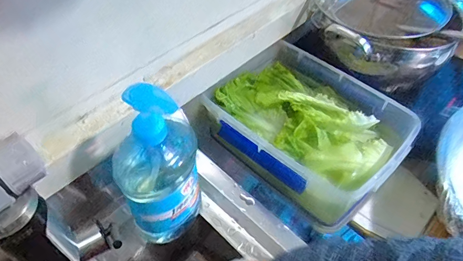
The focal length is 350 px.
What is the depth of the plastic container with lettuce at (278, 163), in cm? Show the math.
Edges: (242, 63), (380, 186)
Physical span ≈ 31.5 cm
Apparent span = √((380 - 242)² + (186 - 63)²) = 185 px
Distance = focal length · physical span / apparent span = 350 · 31.5 / 185 = 59.6 cm
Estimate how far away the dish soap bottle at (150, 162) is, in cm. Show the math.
Edges: (149, 83), (160, 243)
Physical span ≈ 18.7 cm
Apparent span = √((160 - 149)² + (243 - 83)²) = 160 px
Distance = focal length · physical span / apparent span = 350 · 18.7 / 160 = 40.9 cm
